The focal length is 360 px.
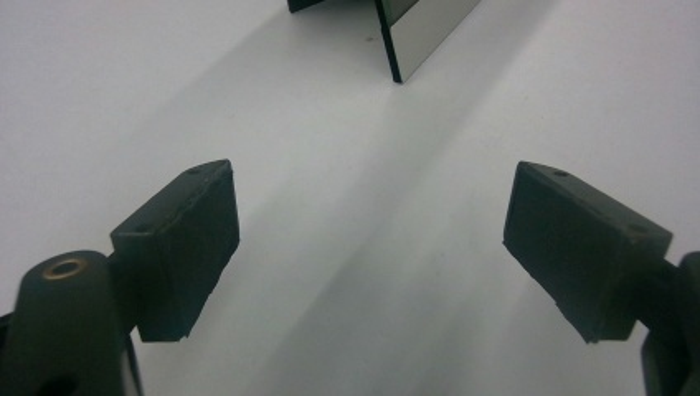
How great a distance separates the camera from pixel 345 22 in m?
0.213

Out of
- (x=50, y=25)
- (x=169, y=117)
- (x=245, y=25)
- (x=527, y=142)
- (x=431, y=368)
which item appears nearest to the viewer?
(x=431, y=368)

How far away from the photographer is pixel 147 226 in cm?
7.0

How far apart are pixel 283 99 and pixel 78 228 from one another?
0.358 feet

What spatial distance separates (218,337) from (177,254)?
0.207 feet

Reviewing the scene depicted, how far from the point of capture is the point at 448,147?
156 mm

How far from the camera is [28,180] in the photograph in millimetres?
173

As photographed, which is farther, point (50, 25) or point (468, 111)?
point (50, 25)

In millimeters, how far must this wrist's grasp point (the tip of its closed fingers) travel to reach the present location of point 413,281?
42

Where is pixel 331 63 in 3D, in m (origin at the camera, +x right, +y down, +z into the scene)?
(-0.010, -0.073, 0.194)

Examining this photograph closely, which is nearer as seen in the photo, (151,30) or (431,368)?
(431,368)

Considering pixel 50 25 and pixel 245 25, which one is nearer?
pixel 245 25

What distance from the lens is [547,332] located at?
11.2cm

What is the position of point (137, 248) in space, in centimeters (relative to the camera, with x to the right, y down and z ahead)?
(-4.0, 1.0, 6.8)

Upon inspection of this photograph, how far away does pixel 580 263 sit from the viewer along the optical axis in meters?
0.075

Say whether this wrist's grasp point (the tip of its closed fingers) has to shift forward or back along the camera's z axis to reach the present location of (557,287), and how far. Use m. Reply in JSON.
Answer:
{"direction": "back", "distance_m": 0.025}

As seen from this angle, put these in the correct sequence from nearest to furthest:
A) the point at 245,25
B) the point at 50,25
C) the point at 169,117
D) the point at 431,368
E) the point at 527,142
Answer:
the point at 431,368
the point at 527,142
the point at 169,117
the point at 245,25
the point at 50,25

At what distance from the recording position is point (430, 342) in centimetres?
11.5

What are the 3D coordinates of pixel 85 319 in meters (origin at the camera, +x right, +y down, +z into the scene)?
(-0.040, 0.018, 0.053)

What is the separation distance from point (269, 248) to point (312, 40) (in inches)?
5.13

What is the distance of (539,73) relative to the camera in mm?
173

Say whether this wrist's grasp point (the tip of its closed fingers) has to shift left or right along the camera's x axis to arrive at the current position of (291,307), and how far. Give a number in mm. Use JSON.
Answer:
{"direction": "left", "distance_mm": 25}

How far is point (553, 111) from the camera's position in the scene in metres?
0.160

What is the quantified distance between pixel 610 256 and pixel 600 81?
0.135 meters

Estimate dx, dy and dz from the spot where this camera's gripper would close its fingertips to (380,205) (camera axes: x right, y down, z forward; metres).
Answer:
(0.007, 0.008, 0.037)

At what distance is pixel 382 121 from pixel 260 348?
4.29 inches

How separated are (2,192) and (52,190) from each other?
0.026m
